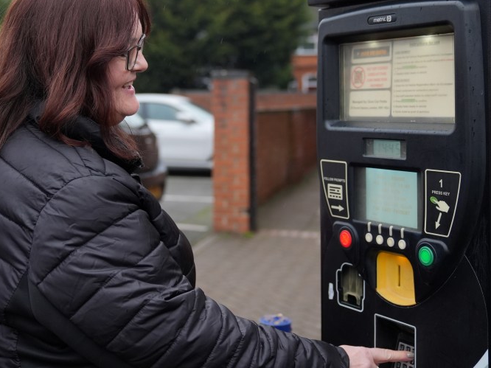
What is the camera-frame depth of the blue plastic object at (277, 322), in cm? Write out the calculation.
Edges: (259, 318), (292, 329)
True span across the view ≈ 12.0 cm
Span in the image = √((292 - 259)² + (329 - 318)²) = 35 px
Focal length ≈ 670 px
Distance from the camera = focal length · true span / span in the image = 670 · 12.0 / 35 = 229.7 cm
